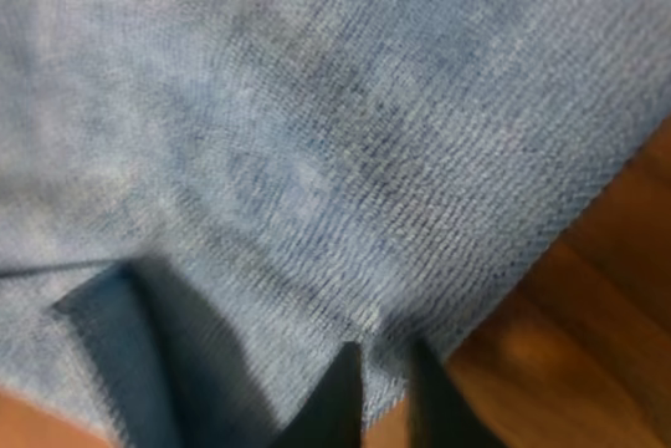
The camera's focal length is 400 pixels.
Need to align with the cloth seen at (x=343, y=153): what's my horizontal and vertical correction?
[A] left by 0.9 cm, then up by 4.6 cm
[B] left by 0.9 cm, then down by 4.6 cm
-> A
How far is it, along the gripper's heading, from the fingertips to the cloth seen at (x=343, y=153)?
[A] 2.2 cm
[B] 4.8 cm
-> A
